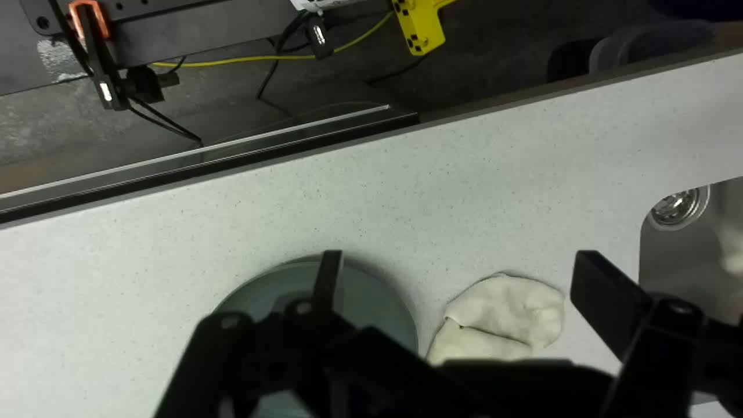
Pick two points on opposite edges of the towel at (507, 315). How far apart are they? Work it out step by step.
True size ≈ 15.9 cm
Opposite edges: (444, 320), (563, 312)
Size in pixels = √((563 - 444)² + (320 - 312)²) = 119 px
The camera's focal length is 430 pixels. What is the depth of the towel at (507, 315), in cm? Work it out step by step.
Distance = focal length × true size / size in pixels = 430 × 15.9 / 119 = 57.5 cm
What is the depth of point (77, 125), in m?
1.163
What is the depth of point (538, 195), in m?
0.490
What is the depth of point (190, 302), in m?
0.482
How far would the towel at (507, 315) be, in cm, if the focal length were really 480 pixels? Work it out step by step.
Distance = focal length × true size / size in pixels = 480 × 15.9 / 119 = 64.1 cm
